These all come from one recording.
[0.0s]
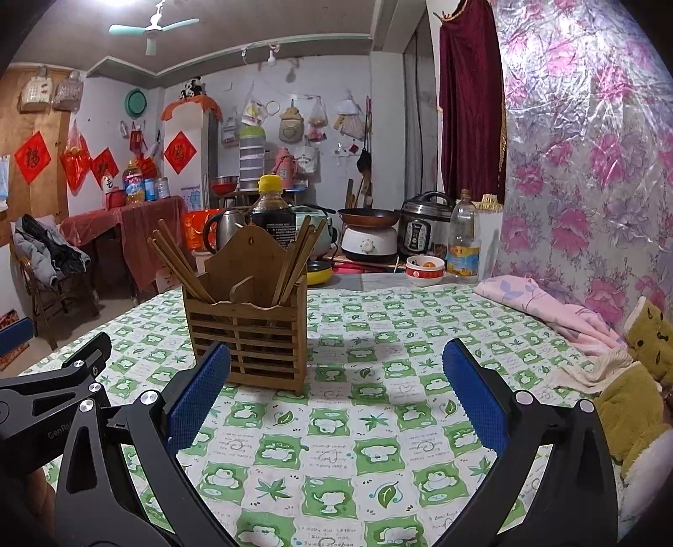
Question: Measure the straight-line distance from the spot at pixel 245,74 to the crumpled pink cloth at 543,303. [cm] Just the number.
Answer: 308.7

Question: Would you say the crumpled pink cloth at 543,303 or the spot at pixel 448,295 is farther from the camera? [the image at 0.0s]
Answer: spot at pixel 448,295

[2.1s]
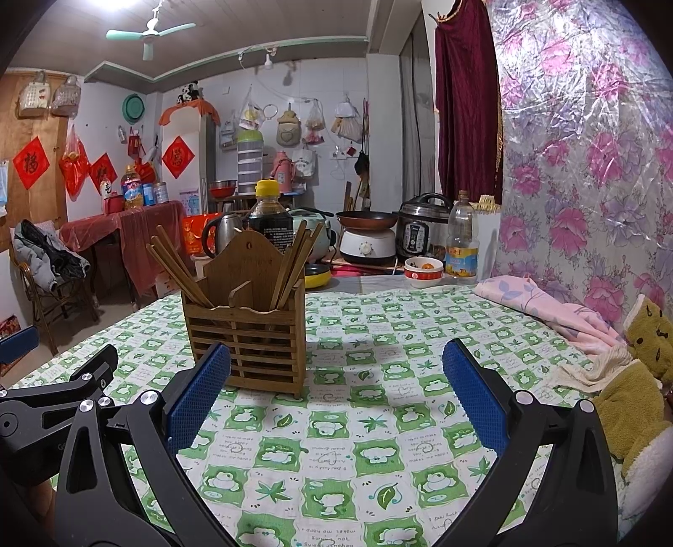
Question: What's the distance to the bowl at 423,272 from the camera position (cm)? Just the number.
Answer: 70.4

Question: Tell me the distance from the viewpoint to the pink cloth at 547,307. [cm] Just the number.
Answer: 41.3

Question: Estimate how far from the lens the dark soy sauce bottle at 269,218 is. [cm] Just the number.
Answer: 33.3

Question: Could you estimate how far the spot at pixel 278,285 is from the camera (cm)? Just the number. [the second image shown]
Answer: 25.6

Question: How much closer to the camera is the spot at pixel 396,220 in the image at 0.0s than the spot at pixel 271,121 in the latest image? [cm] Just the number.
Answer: 128.1

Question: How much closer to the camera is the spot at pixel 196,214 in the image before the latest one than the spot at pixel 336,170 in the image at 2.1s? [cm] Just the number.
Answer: 47.5

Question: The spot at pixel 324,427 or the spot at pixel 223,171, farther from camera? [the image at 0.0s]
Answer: spot at pixel 223,171

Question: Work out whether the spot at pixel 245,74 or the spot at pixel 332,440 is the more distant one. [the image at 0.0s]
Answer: spot at pixel 245,74

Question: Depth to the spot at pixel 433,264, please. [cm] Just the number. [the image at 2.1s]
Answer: 76.2

